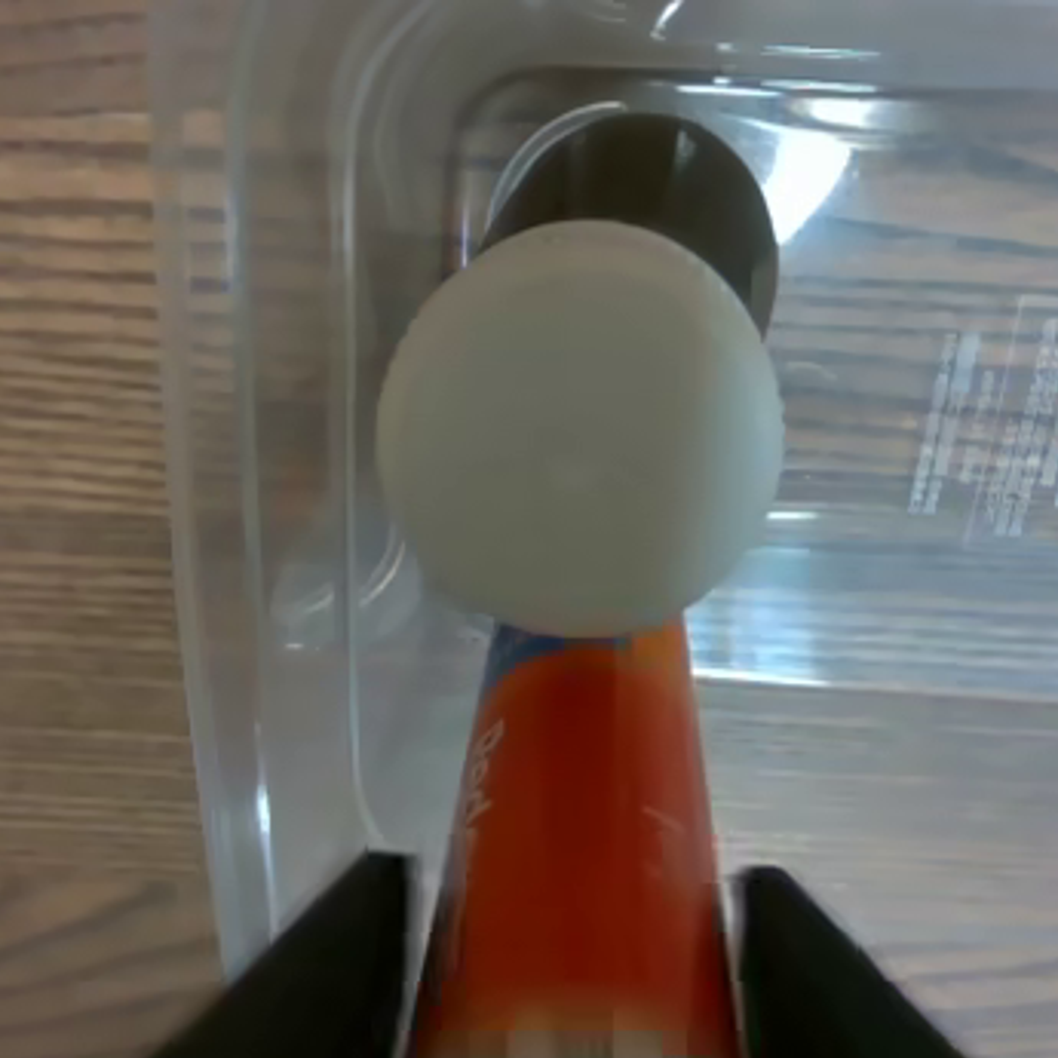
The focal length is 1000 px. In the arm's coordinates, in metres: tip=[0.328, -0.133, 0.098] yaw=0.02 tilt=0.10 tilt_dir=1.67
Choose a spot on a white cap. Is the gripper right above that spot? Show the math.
White cap: pixel (578, 430)
Where the gripper would land: (568, 537)
Gap right in the image ≈ 0.001 m
Gap up in the image ≈ 0.050 m
Image right, in the arm's axes = (cos(yaw), sin(yaw)) = (cos(0.02), sin(0.02)) = (1.000, 0.020)
Image up, in the arm's axes = (-sin(yaw), cos(yaw)) = (-0.020, 1.000)
Move = gap right * image right + gap up * image up = 0.001 * (1.000, 0.020) + 0.050 * (-0.020, 1.000) = (0.000, 0.050) m
Target = tip + move = (0.328, -0.133) + (0.000, 0.050) = (0.328, -0.083) m
Length of the move = sqrt(0.000^2 + 0.050^2) = 0.050 m
Lined up (within 0.02 m)? 0.050 >= 0.02, so no
